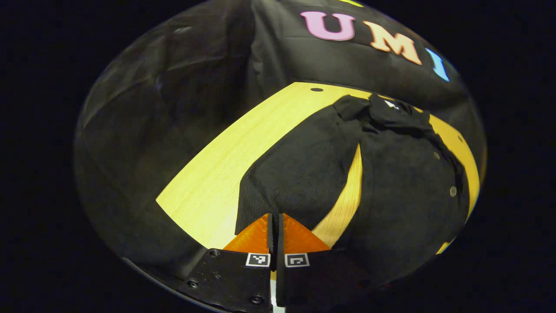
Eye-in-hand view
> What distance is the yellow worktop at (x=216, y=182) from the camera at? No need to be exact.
0.17 m
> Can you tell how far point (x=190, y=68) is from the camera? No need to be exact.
0.30 m
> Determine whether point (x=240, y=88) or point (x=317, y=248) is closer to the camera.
Point (x=317, y=248)
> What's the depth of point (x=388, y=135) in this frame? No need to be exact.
0.19 m
